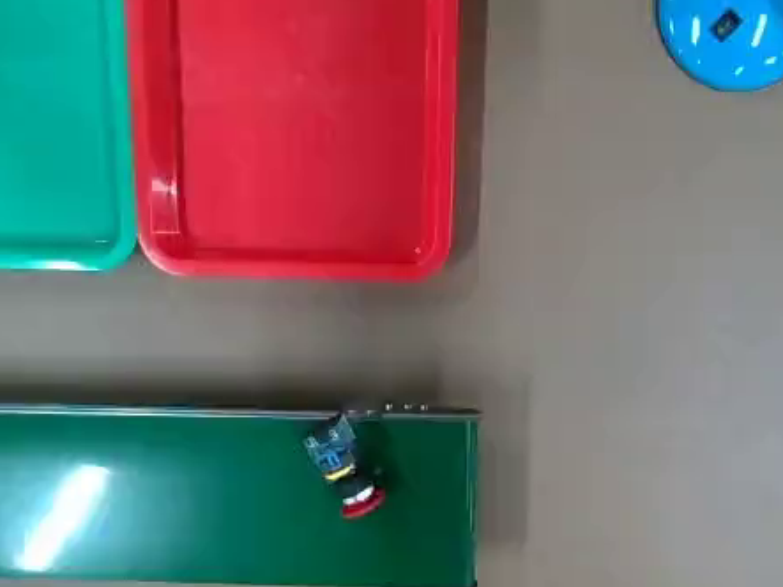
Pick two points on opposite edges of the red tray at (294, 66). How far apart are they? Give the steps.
Real size ≈ 26.1 cm
Edges: (133, 112), (455, 112)
Size in the image = 455 - 133 = 322 px
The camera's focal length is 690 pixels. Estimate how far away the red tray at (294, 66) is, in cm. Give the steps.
Distance from the camera = focal length × real size / size in the image = 690 × 26.1 / 322 = 55.9 cm
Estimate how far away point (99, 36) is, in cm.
56.6
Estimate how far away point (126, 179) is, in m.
0.566
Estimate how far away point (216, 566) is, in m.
0.585
